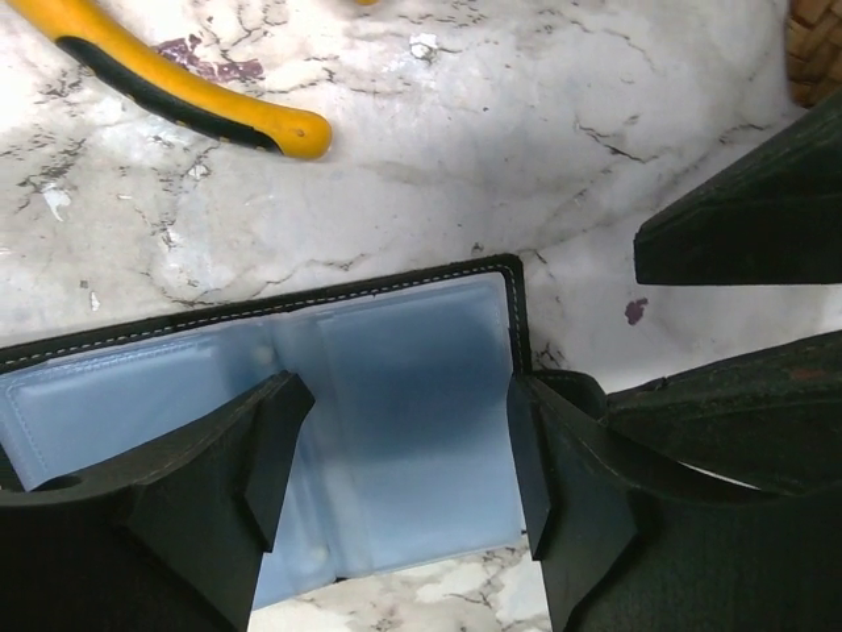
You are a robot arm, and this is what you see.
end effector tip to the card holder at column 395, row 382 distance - 11 millimeters.
